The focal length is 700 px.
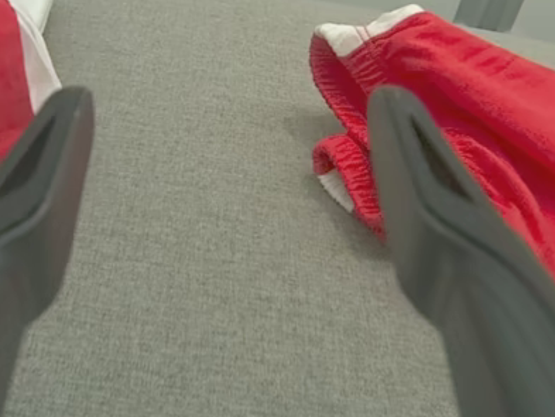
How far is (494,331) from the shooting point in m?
0.07

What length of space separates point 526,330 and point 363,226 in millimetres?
232

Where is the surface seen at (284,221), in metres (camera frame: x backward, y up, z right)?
(-0.297, -0.005, 0.003)

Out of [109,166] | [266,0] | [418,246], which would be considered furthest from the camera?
[266,0]

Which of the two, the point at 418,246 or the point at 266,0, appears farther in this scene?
the point at 266,0

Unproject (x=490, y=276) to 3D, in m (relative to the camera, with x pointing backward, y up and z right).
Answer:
(-0.078, -0.007, 0.022)

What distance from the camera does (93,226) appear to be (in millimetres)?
272

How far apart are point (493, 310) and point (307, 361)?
7.23 inches

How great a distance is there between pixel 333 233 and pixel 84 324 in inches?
4.27

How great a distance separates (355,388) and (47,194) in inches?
7.40

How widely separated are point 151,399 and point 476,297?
0.17m

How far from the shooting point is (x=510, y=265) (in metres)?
0.08

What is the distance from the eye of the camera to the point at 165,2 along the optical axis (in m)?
0.43

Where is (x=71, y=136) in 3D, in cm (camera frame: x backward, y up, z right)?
(-9.2, 1.0, -2.8)

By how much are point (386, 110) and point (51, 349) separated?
0.566 feet

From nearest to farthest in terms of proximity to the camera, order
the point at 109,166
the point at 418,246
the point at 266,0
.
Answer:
the point at 418,246 → the point at 109,166 → the point at 266,0

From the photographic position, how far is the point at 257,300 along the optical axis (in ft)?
0.87

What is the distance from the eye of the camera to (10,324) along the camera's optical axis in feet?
0.25

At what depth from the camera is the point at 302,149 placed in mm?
334

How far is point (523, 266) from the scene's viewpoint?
0.08 meters

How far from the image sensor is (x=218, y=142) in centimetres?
32.5

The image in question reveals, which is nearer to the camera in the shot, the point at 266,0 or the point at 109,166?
the point at 109,166
